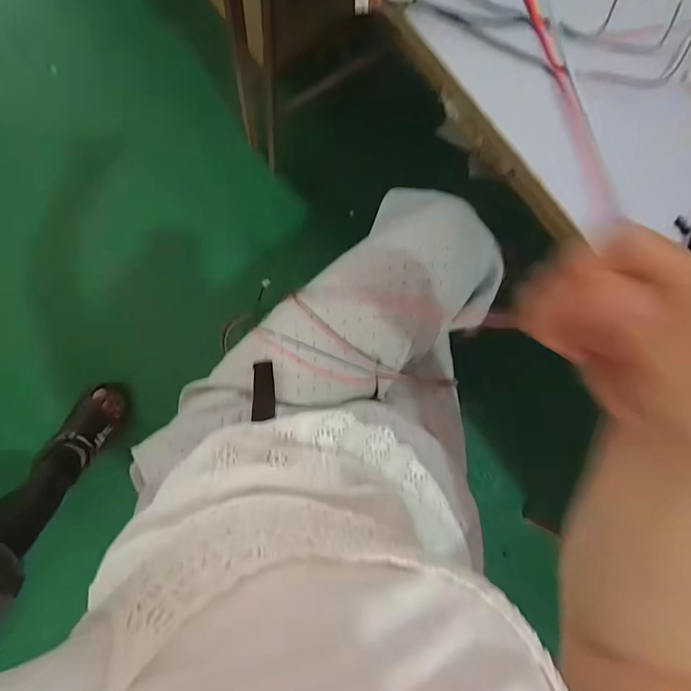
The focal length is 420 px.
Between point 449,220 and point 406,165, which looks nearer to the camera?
point 449,220

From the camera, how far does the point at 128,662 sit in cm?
16.2

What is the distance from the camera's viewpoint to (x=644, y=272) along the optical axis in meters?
0.19

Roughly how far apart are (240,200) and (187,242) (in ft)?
0.61

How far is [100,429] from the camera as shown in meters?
0.94

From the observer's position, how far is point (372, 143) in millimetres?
1121

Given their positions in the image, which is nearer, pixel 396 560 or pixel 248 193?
pixel 396 560

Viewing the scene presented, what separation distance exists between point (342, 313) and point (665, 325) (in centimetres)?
31.8

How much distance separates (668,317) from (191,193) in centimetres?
109.1

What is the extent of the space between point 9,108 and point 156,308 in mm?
713

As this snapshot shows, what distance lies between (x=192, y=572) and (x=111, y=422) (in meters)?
0.90

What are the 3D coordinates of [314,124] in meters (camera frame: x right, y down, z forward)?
(-0.090, -0.617, 1.130)

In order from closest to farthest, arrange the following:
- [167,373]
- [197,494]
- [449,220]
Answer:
1. [197,494]
2. [449,220]
3. [167,373]

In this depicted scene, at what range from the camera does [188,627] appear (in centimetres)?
17.9

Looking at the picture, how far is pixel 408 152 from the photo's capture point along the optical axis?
1.09m

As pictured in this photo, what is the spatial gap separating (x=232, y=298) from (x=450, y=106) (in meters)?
0.83

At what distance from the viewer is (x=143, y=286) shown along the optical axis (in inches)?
40.92

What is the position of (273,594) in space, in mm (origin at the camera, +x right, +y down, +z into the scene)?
(-35, 118, 203)

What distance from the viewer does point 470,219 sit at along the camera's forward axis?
0.49 m

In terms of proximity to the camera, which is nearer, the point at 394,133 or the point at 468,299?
the point at 468,299

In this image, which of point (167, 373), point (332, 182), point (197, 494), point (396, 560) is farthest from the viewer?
point (332, 182)

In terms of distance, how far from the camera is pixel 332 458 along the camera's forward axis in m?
0.38

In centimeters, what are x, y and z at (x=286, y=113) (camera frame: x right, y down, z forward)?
(-15.9, -62.4, 108.1)
